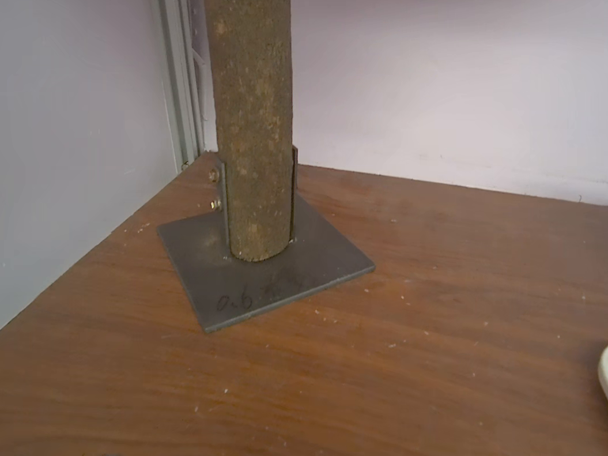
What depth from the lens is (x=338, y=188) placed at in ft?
1.529

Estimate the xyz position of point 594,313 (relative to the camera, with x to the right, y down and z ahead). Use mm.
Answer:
(230, 63, 302)

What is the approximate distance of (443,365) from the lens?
0.255m

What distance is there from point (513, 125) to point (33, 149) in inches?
18.96

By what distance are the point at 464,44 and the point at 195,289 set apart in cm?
36.2

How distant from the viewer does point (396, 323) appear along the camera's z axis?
28.6 centimetres

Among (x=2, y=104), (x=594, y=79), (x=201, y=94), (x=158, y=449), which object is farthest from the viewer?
(x=201, y=94)

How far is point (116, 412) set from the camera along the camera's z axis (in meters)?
0.222

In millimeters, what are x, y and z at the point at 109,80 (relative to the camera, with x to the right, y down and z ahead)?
(-203, -143, 410)

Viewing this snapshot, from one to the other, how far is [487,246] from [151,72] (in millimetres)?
418

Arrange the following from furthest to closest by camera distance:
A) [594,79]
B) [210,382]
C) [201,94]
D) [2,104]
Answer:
[201,94] > [594,79] > [2,104] > [210,382]

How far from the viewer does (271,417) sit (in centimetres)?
22.3

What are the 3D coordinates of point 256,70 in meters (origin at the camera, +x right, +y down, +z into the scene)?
(-0.031, -0.094, 0.253)

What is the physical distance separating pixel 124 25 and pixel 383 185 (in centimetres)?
33.3

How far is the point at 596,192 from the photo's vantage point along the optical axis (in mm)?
447

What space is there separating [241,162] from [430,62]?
0.271m

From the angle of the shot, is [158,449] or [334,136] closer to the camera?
[158,449]

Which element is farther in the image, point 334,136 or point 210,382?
point 334,136

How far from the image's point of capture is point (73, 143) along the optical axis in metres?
0.374

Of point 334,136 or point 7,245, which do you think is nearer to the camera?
point 7,245

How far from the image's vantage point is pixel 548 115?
425 millimetres

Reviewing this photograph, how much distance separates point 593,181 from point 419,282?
27.7 centimetres

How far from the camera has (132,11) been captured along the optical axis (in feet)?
1.417
